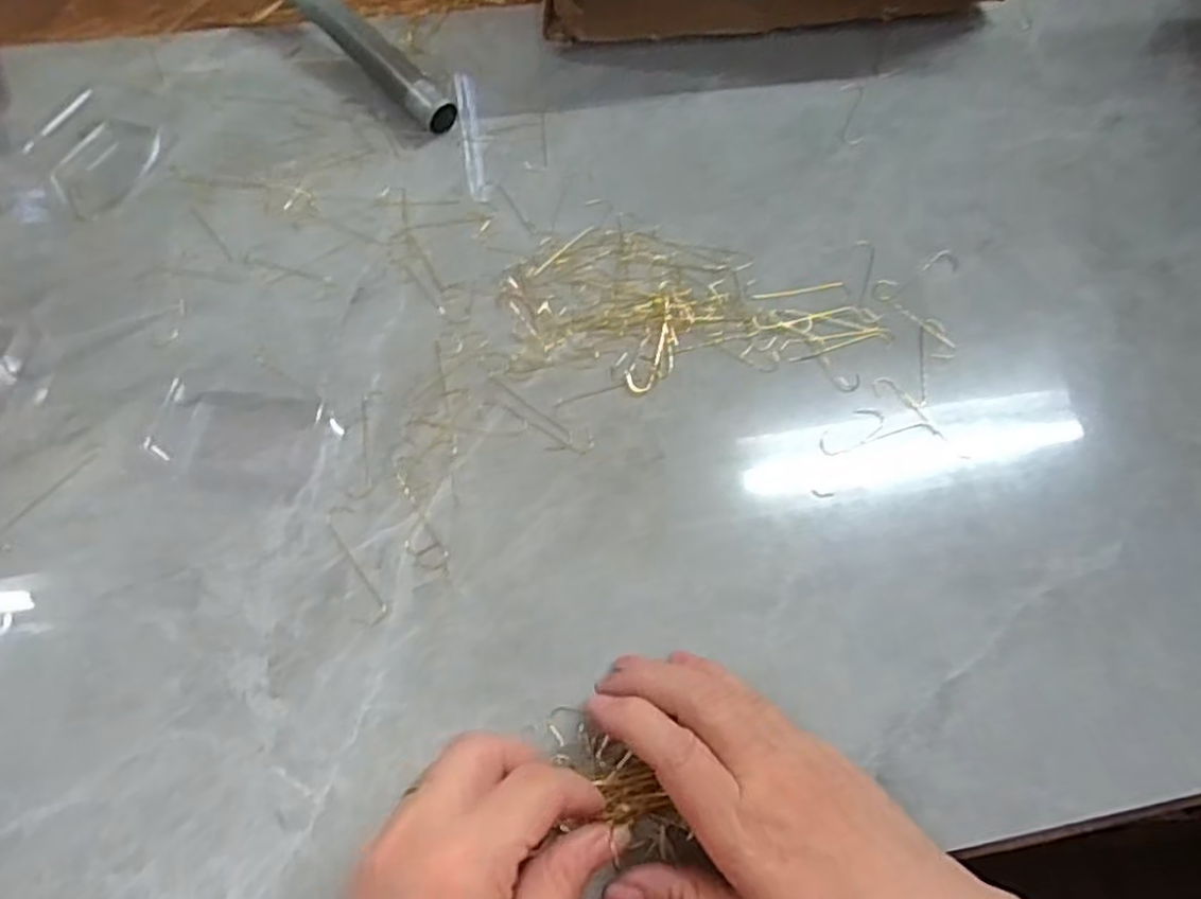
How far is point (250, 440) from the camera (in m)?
0.392
